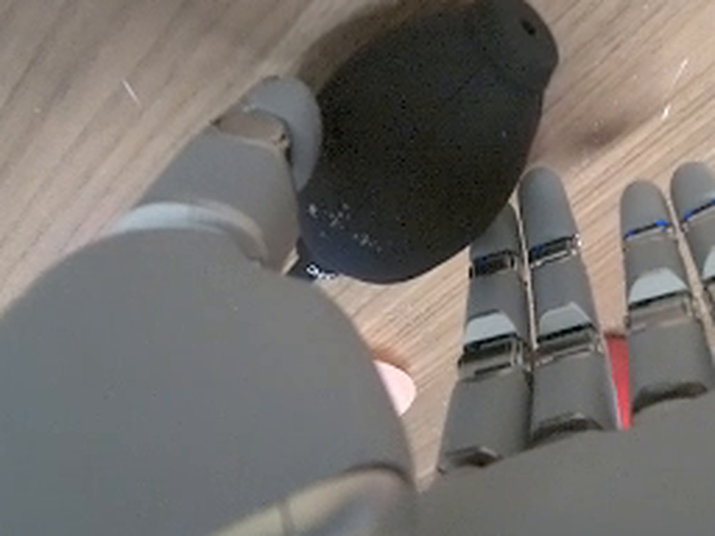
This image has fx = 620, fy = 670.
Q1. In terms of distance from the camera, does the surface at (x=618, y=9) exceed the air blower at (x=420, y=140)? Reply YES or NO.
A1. YES

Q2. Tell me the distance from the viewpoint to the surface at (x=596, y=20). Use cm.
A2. Roughly 16.7 cm

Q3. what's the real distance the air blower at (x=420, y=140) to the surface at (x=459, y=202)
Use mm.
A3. Roughly 16 mm

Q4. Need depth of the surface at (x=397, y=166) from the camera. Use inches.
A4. Roughly 5.5 in

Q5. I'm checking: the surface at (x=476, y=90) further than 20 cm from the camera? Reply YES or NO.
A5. NO

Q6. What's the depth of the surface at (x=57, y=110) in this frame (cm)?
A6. Roughly 17.3 cm

